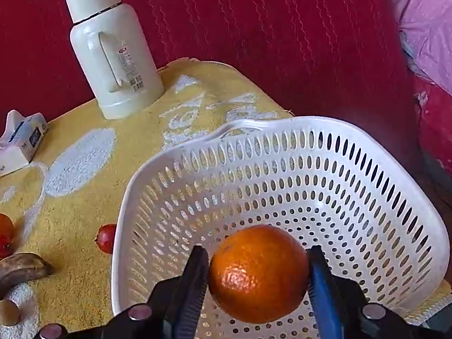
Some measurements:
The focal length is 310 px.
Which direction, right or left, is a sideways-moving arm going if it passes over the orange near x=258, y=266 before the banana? left
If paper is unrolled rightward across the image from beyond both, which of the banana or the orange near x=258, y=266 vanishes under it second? the orange
